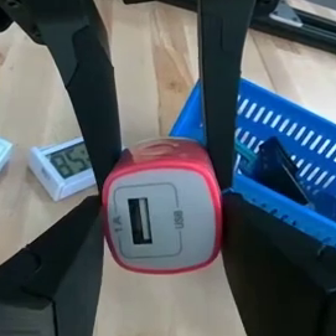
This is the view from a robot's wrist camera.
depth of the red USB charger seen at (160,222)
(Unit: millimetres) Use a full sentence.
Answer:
In this image, the depth of the red USB charger seen at (160,222) is roughly 99 millimetres.
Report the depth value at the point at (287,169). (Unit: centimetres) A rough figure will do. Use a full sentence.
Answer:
From the lens, the point at (287,169) is about 29 centimetres away.
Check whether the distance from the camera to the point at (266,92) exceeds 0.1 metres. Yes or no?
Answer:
yes
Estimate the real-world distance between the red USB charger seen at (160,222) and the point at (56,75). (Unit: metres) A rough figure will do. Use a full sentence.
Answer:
The distance from the red USB charger seen at (160,222) to the point at (56,75) is 0.26 metres.
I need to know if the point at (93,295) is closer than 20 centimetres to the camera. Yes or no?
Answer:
yes
